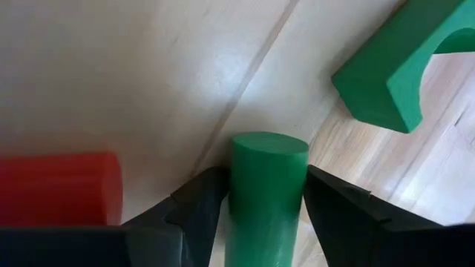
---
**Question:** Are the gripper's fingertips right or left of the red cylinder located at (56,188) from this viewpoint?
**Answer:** right

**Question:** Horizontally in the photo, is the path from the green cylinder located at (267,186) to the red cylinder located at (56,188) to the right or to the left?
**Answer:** left

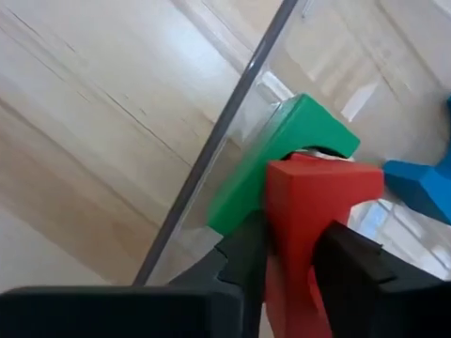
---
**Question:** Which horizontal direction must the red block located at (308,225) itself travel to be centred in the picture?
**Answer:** left

